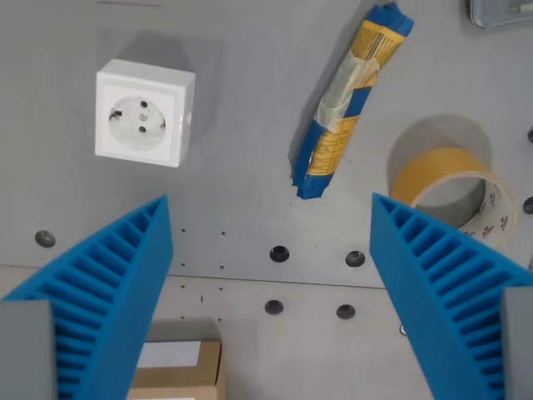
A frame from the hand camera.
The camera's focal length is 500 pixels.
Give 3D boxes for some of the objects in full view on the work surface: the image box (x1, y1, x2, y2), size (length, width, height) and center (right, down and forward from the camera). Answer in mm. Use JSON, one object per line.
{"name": "white power socket", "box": [95, 59, 195, 167], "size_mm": [64, 61, 51], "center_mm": [-89, -67, 380]}
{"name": "yellow tape roll", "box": [391, 148, 517, 248], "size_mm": [92, 61, 49], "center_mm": [158, -5, 411]}

